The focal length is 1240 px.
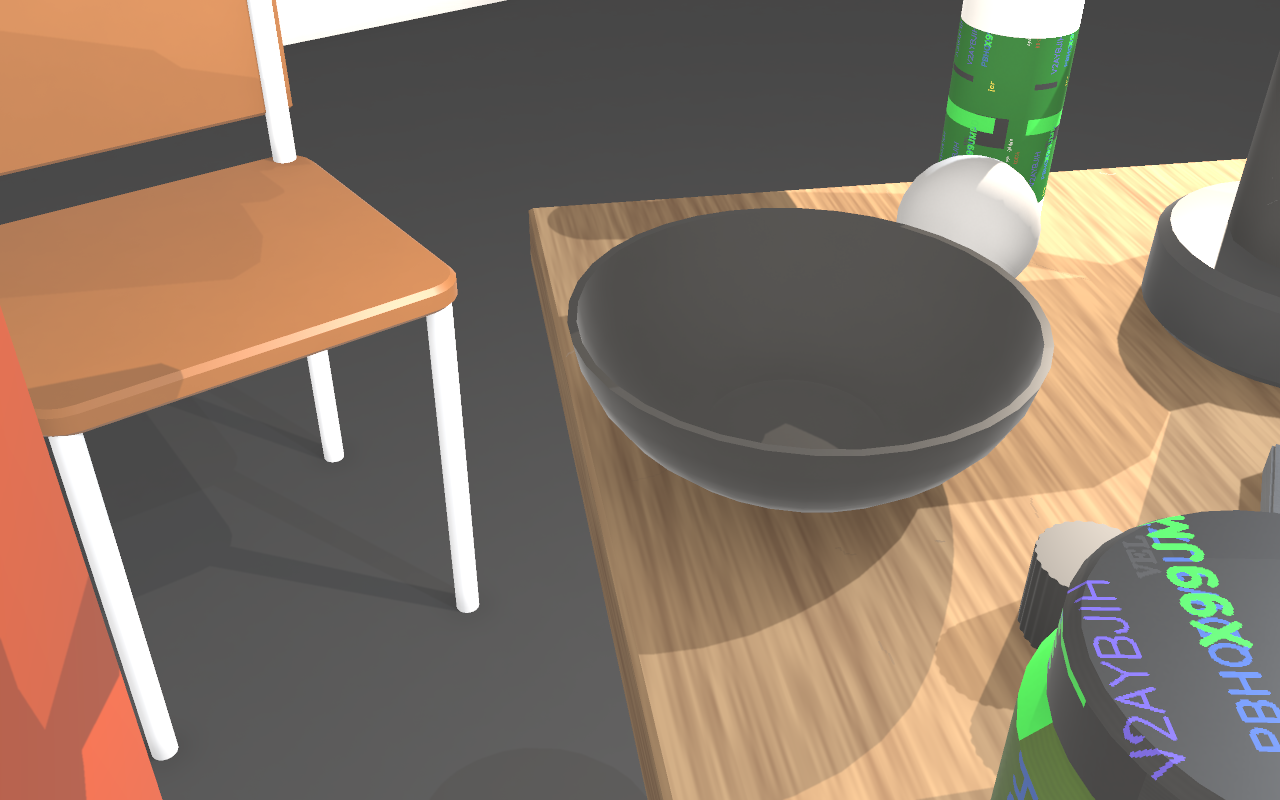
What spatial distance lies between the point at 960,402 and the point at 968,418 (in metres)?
0.011

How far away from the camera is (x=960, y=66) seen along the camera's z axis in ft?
1.726

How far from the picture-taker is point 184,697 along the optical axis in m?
1.413

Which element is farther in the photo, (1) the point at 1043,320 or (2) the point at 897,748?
(1) the point at 1043,320

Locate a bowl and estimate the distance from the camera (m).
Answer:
(808, 354), 0.460 m

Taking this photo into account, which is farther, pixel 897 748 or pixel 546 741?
pixel 546 741

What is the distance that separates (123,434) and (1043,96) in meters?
1.621

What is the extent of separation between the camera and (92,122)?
4.496 feet

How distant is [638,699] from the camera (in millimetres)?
337

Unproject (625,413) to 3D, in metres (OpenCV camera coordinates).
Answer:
(-0.004, 0.004, 0.363)

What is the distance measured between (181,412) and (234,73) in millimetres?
632

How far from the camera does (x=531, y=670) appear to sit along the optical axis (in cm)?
145.1

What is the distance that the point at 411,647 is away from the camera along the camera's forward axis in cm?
148.0

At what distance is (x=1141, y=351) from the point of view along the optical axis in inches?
18.76

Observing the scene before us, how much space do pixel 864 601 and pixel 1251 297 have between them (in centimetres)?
20.0

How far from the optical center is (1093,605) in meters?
0.165

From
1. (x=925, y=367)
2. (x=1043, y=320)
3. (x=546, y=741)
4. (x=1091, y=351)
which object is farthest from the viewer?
(x=546, y=741)

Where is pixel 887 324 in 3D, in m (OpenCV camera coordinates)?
(0.091, -0.028, 0.455)
